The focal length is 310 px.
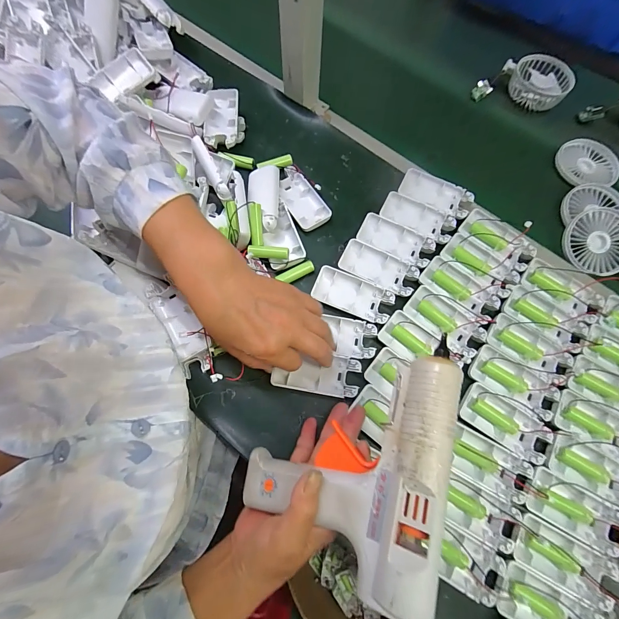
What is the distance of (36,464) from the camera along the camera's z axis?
0.171 m

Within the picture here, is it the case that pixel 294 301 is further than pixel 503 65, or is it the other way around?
pixel 503 65

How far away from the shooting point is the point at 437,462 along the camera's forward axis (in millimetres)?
207

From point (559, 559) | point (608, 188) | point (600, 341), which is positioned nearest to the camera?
point (559, 559)

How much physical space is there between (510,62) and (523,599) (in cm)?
71.5

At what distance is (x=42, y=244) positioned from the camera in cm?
20.2

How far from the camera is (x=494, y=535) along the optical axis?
29.2 cm

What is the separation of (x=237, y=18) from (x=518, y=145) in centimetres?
56.8

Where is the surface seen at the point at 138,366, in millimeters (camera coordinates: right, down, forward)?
(-143, 48, 258)

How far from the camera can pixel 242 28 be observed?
61.4 cm

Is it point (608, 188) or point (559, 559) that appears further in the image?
point (608, 188)

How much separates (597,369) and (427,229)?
25.4 cm

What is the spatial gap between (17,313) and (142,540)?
174mm

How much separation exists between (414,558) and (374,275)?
0.936 feet

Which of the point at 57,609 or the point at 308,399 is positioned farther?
the point at 308,399

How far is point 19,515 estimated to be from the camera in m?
0.166

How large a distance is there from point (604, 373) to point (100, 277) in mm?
513

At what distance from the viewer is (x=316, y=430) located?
1.062ft

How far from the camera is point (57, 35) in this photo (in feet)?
1.342

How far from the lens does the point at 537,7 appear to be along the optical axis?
22.91 inches

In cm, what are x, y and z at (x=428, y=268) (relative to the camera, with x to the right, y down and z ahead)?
(14.9, -5.1, 38.2)

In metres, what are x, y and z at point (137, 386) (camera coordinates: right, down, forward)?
(-0.144, 0.065, 0.256)

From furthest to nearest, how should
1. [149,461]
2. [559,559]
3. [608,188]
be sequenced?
[608,188] → [559,559] → [149,461]
